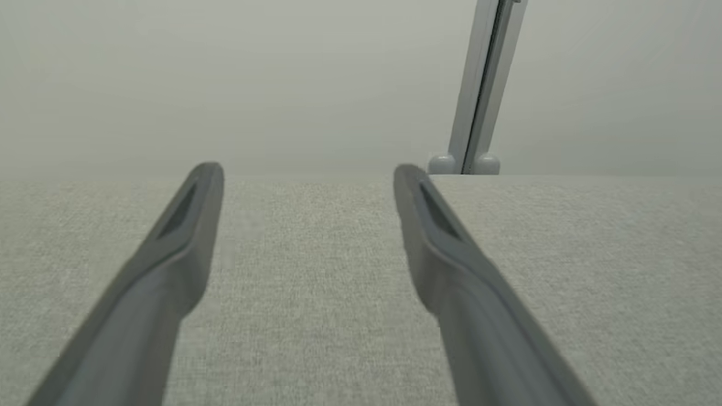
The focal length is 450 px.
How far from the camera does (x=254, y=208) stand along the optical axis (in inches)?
12.74

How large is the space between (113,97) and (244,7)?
229mm

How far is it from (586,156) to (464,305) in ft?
2.48

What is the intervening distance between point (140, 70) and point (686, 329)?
620 millimetres

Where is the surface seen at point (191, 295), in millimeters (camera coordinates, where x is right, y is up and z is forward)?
(-31, -17, 81)

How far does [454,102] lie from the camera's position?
0.66 meters

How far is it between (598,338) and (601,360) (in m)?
0.01

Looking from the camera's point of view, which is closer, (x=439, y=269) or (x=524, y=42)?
(x=439, y=269)

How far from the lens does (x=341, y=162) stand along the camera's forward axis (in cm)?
69.2

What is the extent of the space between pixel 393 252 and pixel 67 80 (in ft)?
1.79

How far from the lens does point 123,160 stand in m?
0.65

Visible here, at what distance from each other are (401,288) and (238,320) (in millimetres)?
89

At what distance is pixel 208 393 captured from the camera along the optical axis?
19.7 centimetres

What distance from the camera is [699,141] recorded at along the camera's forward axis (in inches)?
29.44

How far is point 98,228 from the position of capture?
0.955 ft

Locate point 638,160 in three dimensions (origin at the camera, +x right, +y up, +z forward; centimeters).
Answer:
(44.9, 7.1, 75.6)

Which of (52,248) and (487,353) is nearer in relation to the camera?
(487,353)

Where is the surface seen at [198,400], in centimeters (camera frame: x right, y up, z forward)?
(-6.8, -8.3, 19.3)

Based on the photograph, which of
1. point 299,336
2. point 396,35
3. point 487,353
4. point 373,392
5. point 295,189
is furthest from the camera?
point 396,35

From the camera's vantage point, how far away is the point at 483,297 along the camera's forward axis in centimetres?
7.4

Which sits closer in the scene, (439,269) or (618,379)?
(439,269)

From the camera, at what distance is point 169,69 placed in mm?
579

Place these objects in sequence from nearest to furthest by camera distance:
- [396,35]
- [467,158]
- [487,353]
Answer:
[487,353]
[396,35]
[467,158]
